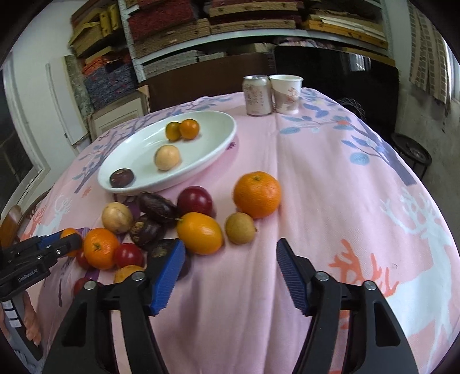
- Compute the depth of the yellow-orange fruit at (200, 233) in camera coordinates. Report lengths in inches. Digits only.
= 5.4
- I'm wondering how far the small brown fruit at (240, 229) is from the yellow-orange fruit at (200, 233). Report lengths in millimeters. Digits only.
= 34
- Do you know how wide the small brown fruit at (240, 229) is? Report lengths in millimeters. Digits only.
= 26
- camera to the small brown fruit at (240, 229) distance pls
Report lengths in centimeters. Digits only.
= 14.7
